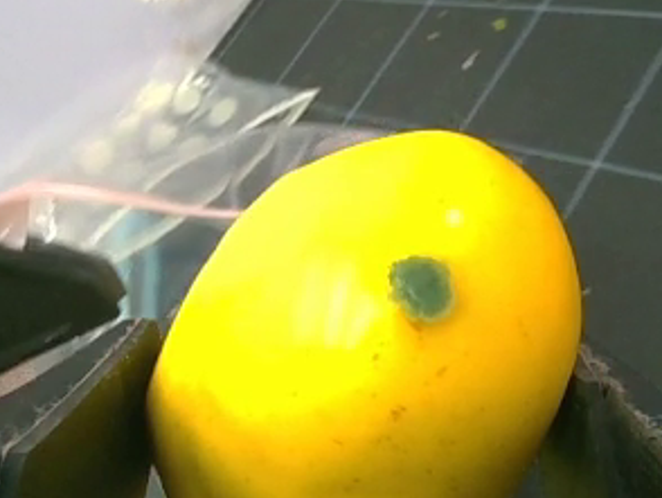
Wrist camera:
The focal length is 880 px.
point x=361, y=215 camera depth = 10.2 cm
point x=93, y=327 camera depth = 23.7 cm
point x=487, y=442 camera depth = 10.2 cm
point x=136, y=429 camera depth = 12.9 cm
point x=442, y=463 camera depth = 10.1 cm
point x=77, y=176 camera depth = 75.0 cm
